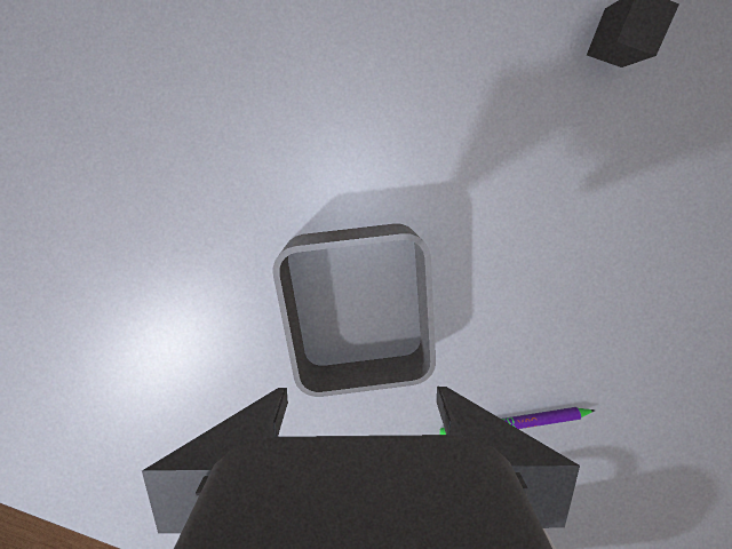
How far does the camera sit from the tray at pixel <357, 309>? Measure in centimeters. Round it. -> 24 centimeters or so.
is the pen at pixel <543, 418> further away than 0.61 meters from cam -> Nope.
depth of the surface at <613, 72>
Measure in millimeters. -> I'd estimate 202 millimeters.
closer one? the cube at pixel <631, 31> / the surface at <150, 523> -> The cube at pixel <631, 31>, it seems.
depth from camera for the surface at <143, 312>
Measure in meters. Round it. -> Around 0.23 meters.
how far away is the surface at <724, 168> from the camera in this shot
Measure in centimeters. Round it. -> I'd estimate 22 centimeters.
